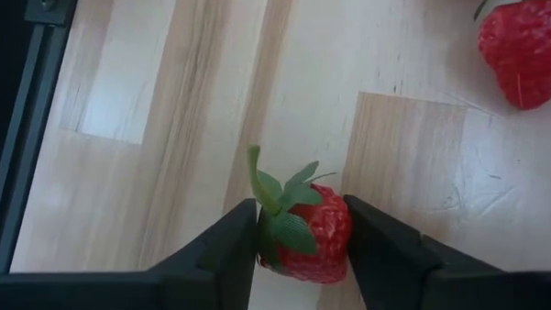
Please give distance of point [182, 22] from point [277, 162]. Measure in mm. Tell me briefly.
Straight line: 73 mm.
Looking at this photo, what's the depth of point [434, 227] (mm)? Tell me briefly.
I'd say 102 mm.
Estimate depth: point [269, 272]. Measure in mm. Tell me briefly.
Point [269, 272] sits about 111 mm away.
